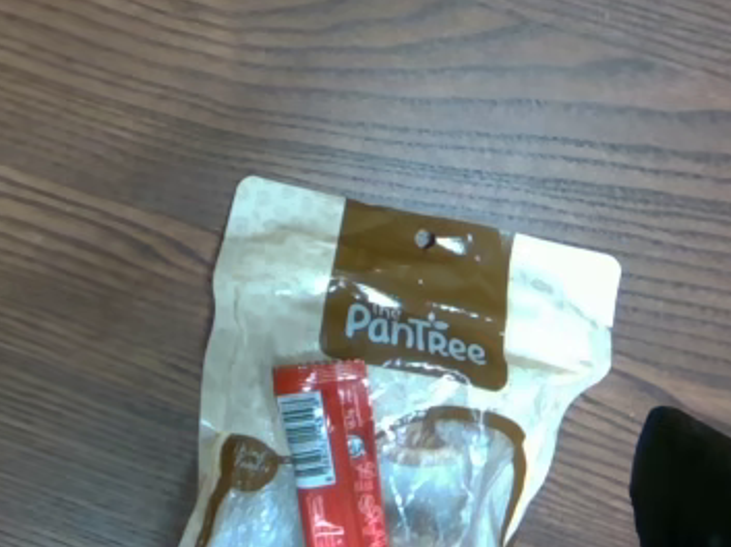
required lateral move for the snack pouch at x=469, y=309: right
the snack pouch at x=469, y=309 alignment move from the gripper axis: right by 3.0in; down by 3.0in
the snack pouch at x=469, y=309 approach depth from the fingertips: 5.6in
